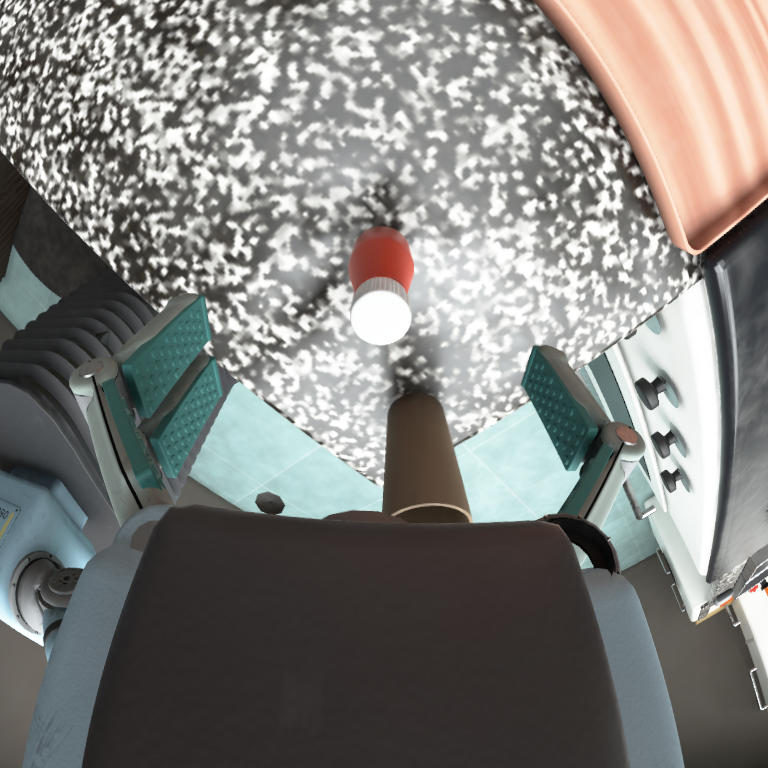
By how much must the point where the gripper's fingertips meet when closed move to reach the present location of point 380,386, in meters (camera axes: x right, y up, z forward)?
(0.002, -0.013, 0.149)

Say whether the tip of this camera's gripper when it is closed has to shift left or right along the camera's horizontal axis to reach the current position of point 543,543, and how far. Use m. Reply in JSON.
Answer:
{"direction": "right", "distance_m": 0.016}

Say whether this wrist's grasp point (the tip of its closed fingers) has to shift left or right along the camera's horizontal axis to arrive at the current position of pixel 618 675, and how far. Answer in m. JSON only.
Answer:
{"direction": "right", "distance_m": 0.033}

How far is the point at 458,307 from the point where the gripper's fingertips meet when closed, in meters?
0.131

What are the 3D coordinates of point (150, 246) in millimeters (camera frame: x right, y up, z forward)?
(-166, 98, 210)

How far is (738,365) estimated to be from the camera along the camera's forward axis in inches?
9.12

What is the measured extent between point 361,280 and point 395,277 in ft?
0.049

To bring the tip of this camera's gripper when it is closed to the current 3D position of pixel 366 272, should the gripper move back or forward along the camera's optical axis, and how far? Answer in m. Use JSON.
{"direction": "forward", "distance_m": 0.025}

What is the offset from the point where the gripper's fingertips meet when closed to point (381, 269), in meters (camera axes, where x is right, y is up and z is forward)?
(0.004, 0.039, 0.023)

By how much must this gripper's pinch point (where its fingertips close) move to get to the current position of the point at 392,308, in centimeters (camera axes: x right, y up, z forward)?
(0.8, 1.8, 0.5)

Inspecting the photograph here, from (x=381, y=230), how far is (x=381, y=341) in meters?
0.088

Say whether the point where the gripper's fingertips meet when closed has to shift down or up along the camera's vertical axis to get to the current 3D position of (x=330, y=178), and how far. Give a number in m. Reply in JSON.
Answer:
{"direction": "up", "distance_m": 0.111}

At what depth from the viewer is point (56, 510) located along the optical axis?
0.339 m

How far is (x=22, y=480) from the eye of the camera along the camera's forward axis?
335 mm

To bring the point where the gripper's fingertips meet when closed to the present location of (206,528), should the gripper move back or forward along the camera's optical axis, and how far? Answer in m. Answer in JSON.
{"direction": "back", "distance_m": 0.111}

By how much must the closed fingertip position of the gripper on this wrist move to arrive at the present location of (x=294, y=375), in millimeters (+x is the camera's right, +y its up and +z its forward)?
(-64, -5, 143)

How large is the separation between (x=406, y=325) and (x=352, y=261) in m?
0.061

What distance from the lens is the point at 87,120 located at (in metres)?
0.147

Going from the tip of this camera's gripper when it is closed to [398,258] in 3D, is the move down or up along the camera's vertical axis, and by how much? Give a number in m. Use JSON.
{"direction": "up", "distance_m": 0.049}

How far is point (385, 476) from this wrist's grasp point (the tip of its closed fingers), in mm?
123
